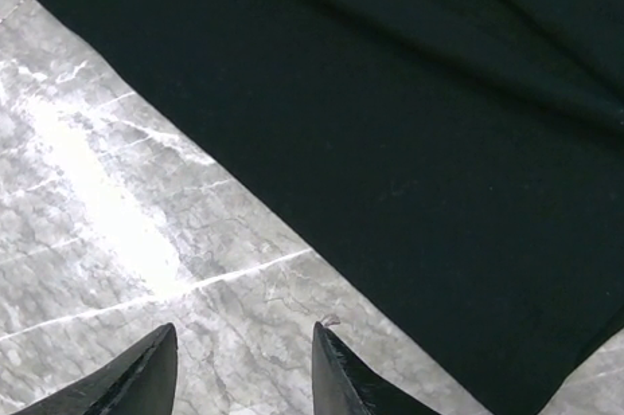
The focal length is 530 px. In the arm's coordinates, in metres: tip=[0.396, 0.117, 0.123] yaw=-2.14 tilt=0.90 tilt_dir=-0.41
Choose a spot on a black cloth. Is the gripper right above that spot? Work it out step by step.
Black cloth: at (470, 145)
Spot straight below the gripper: (297, 313)
Offset right in the picture ≈ 0.079 m
Offset up in the picture ≈ 0.078 m
Picture right, in the arm's axes = (cos(yaw), sin(yaw)) = (cos(-2.14), sin(-2.14)) = (-0.539, -0.842)
Picture up, in the arm's axes = (-sin(yaw), cos(yaw)) = (0.842, -0.539)
Move = offset right × picture right + offset up × picture up = 0.079 × (-0.539, -0.842) + 0.078 × (0.842, -0.539) = (0.023, -0.109) m
Goal = tip + move = (0.396, 0.117) + (0.023, -0.109) = (0.419, 0.008) m
Length of the move = √(0.023² + (-0.109)²) = 0.111 m
Lined up (within 0.02 m)? 0.111 ≥ 0.02, so no
